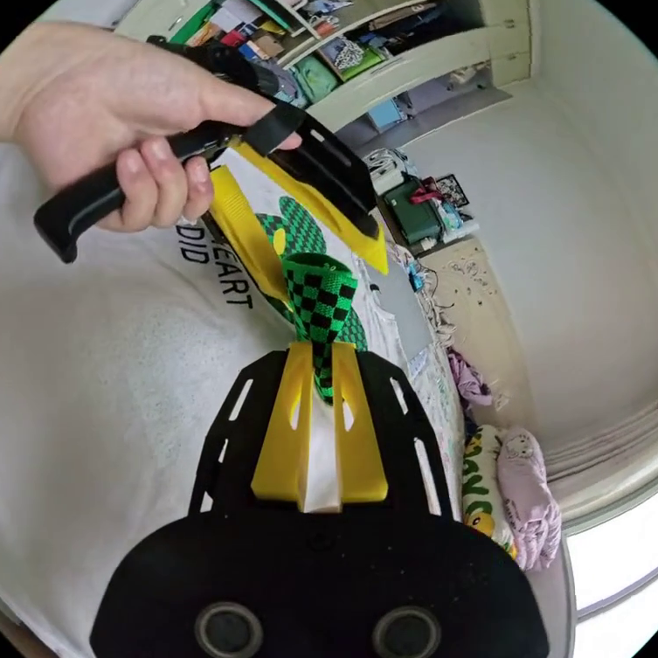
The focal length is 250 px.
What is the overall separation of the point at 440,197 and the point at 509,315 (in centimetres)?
137.1

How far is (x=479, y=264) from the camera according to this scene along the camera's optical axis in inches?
89.71

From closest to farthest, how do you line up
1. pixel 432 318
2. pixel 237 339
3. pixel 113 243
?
1. pixel 113 243
2. pixel 237 339
3. pixel 432 318

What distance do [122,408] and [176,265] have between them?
0.132 m

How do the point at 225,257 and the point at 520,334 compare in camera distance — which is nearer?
the point at 225,257

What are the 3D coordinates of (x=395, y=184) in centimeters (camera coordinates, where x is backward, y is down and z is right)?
(-222.2, -145.5, 67.3)

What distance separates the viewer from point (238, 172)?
343mm

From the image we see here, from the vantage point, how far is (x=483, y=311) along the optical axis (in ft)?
7.441

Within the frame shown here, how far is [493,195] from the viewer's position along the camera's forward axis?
7.040 ft

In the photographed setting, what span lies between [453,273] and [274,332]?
256.3 centimetres

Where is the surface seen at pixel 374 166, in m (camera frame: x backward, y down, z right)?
(-2.065, -1.551, 0.441)

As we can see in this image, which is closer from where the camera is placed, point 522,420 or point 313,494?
point 313,494

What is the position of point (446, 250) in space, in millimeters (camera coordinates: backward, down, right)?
(-2383, -841, 1243)

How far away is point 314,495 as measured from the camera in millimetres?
228

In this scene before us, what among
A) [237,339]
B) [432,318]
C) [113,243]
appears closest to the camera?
[113,243]

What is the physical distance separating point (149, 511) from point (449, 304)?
2670mm

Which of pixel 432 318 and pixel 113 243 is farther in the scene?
pixel 432 318

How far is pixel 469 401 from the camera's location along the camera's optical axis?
76.64 inches

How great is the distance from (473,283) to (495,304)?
32.3 centimetres

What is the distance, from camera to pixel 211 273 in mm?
226

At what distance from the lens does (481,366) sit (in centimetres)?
225.7

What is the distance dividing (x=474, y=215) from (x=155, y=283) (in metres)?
2.952

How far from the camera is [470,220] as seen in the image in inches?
89.20
